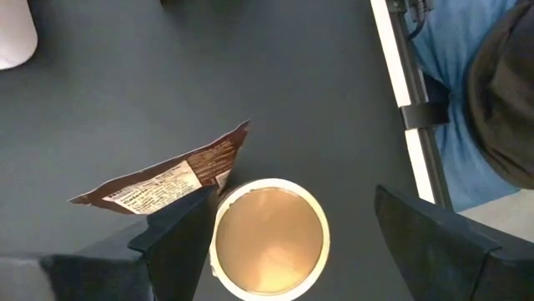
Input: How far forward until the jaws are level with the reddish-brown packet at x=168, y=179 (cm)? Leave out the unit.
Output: 2.7
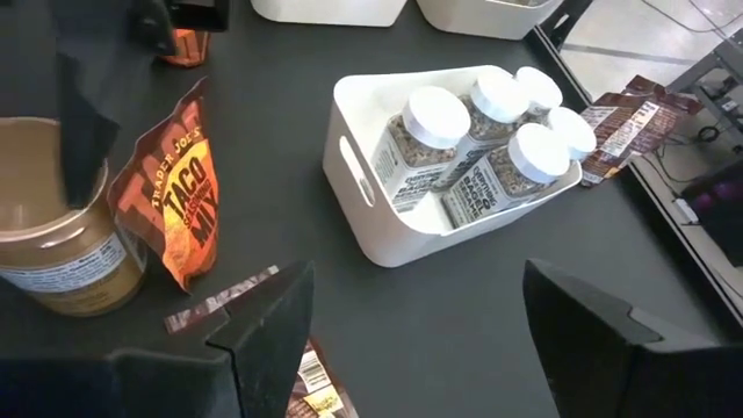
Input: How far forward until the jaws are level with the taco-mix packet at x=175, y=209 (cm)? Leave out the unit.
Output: 8.3
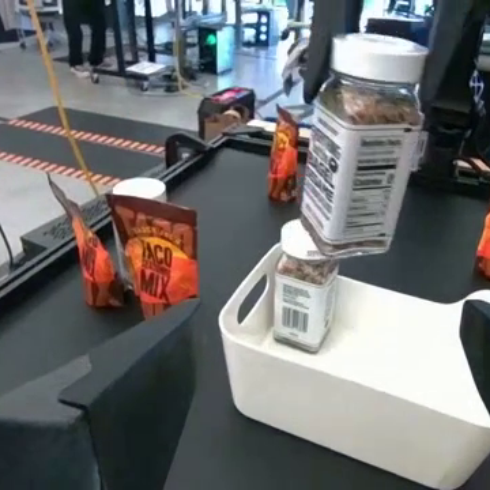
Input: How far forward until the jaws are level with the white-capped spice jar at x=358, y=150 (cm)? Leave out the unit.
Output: 11.9
